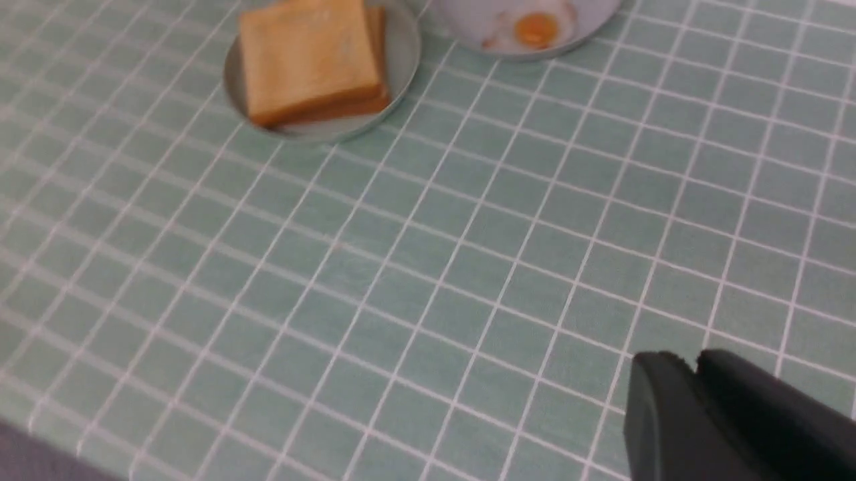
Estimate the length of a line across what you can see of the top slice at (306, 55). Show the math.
Real size: about 11.8 cm
Opposite edges: (244, 71), (370, 40)
Apparent size = sqrt((370 - 244)^2 + (71 - 40)^2) = 130 px
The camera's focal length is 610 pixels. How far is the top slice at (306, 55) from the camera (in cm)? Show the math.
Depth = focal length * real size / apparent size = 610 * 11.8 / 130 = 55.4 cm
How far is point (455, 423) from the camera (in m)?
0.42
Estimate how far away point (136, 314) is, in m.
0.50
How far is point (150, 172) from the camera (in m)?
0.57
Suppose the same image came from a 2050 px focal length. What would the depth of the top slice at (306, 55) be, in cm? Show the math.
Depth = focal length * real size / apparent size = 2050 * 11.8 / 130 = 186.1 cm
